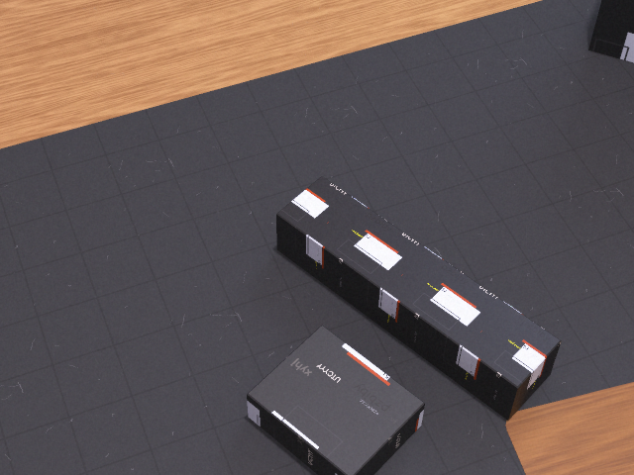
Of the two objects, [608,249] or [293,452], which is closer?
[293,452]

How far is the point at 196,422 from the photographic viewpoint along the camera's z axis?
2.427 ft

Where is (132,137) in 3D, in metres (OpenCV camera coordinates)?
(-0.141, -0.077, 0.890)

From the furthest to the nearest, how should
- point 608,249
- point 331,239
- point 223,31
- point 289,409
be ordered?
1. point 223,31
2. point 608,249
3. point 331,239
4. point 289,409

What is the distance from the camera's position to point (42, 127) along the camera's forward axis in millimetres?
1849

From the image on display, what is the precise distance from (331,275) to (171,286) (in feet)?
0.365

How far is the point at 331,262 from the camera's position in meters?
0.779

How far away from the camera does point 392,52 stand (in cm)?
95.1

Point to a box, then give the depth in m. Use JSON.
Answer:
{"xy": [335, 408], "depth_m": 0.713}

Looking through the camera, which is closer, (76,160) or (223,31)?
(76,160)

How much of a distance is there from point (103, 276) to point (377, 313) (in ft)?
0.634

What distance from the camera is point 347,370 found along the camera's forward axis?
729 mm

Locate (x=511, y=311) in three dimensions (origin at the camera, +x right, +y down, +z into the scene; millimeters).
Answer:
(124, 47, 744)

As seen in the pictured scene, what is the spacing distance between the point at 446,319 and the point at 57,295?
267 mm

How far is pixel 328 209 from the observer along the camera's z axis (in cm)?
79.4

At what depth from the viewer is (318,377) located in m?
0.726

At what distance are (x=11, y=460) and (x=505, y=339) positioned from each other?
1.040 feet

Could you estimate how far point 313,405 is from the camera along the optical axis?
2.342ft
